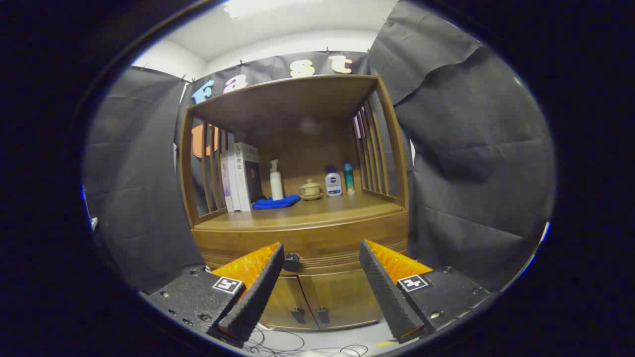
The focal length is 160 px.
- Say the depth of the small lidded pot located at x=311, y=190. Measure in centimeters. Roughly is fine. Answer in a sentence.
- It's about 61 cm away.
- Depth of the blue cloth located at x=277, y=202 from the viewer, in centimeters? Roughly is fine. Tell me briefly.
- Looks like 54 cm.
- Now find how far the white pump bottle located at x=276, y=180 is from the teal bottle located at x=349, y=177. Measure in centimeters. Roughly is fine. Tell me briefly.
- Roughly 30 cm in a straight line.
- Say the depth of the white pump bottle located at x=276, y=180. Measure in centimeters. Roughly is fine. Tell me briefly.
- 63 cm or so.
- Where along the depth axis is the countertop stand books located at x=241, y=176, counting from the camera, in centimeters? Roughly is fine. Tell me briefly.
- Somewhere near 51 cm.
